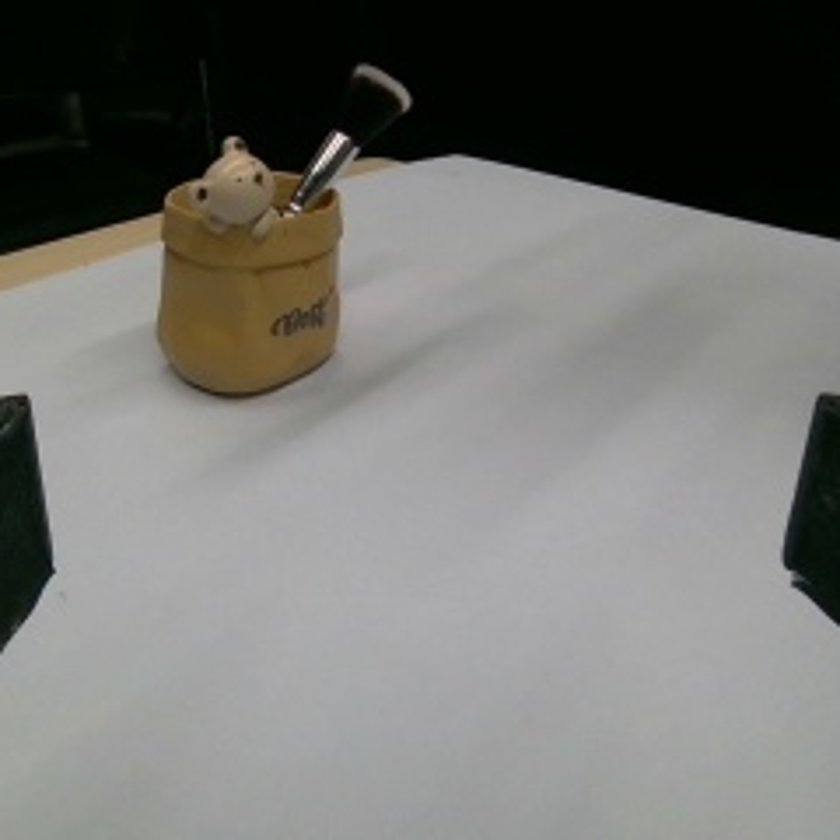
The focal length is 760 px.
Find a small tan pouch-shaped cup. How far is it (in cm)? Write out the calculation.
Position in the image: (246, 302)
Edges: (163, 289), (338, 293)
Apparent size = √((338 - 163)² + (293 - 289)²) = 175 px
Actual size ≈ 7.6 cm
Depth = focal length × actual size / apparent size = 760 × 7.6 / 175 = 33.0 cm
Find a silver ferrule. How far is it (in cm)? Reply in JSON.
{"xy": [334, 155], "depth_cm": 32.0}
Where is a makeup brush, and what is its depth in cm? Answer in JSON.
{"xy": [383, 96], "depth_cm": 30.8}
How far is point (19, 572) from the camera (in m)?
0.085
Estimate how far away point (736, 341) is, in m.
0.404
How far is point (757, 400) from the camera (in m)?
0.349
